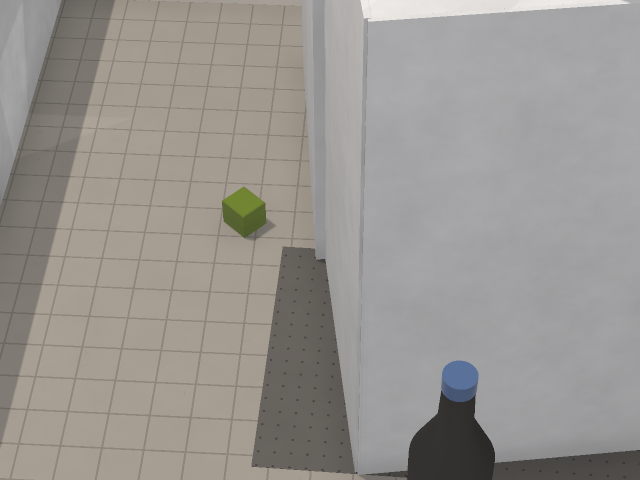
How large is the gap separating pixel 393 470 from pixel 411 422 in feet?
0.274

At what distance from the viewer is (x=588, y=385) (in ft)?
4.583

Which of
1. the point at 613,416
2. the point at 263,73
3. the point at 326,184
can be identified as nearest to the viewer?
the point at 613,416

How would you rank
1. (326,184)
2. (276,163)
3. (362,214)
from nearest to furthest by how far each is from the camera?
(362,214), (326,184), (276,163)

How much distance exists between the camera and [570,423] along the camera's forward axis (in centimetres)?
144.2

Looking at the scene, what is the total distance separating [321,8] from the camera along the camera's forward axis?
4.590ft

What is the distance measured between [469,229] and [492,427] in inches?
11.71

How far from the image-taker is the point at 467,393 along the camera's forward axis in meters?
1.177

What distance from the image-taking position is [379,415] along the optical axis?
4.589 ft

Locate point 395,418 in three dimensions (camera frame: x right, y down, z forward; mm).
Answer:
(74, 174, 1405)

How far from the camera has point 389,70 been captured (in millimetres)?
1075

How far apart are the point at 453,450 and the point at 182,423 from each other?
1.282 feet

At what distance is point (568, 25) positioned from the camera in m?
1.060

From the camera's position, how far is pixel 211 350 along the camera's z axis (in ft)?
5.193

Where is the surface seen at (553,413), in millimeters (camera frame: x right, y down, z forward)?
(231, 172, 1426)

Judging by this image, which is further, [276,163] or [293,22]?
[293,22]

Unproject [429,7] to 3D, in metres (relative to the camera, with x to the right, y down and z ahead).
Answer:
(0.080, -0.169, 1.049)

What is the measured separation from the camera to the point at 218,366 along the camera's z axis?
1568 millimetres

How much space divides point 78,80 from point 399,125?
867mm

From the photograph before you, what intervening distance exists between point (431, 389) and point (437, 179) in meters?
0.285

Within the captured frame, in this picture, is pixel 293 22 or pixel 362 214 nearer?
pixel 362 214

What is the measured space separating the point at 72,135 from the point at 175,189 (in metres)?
0.167

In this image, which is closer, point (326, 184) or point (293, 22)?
point (326, 184)
